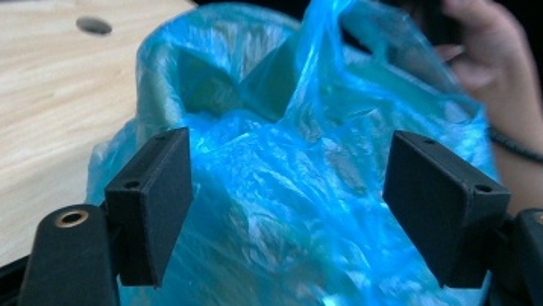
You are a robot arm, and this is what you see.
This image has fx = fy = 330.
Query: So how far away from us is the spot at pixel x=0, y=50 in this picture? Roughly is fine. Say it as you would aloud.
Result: Three hundred seventy-seven millimetres
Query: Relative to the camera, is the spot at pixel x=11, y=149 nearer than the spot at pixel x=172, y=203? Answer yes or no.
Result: No
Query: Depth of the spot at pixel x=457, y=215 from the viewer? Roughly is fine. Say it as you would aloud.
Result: Seventy-one millimetres
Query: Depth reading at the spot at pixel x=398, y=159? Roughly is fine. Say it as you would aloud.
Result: Ninety-seven millimetres
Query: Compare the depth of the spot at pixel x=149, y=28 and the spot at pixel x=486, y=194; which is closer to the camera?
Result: The spot at pixel x=486, y=194
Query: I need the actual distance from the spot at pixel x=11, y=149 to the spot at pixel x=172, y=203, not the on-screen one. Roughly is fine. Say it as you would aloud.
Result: Three hundred thirteen millimetres
